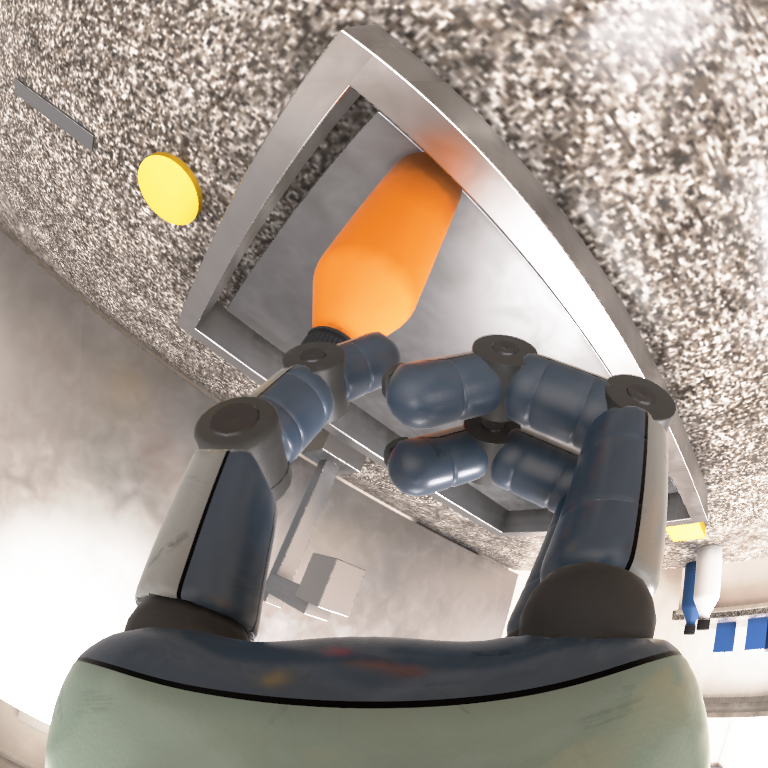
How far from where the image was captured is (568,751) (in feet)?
0.060

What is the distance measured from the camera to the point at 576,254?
0.258m

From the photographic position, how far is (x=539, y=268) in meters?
0.262

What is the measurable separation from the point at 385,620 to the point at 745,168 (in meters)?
1.164

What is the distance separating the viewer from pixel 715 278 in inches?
9.80

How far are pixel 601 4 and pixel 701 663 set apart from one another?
448.6 centimetres

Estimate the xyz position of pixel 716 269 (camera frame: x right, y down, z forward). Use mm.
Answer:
(294, -101, 242)

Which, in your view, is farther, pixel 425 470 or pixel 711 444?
pixel 711 444

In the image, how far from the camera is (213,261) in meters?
0.377

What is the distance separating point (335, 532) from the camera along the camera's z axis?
937mm

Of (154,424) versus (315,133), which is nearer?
(315,133)

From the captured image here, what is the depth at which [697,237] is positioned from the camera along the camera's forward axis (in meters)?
0.231

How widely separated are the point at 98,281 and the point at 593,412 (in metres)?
0.865

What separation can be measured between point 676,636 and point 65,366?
474.2cm

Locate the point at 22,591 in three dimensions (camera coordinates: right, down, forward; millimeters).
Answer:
(-725, 416, 449)

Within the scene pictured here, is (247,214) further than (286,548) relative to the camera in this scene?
No

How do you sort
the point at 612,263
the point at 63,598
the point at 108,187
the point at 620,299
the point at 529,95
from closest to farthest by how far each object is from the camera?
the point at 529,95 → the point at 612,263 → the point at 620,299 → the point at 108,187 → the point at 63,598

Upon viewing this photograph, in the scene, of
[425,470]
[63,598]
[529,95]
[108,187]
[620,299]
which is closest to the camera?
[425,470]

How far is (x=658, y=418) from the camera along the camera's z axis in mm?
63

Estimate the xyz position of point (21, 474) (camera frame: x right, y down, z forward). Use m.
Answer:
(-0.733, 0.183, 0.522)

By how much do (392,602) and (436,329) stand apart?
0.876 metres

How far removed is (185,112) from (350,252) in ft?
0.979

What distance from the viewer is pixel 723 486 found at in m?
0.477
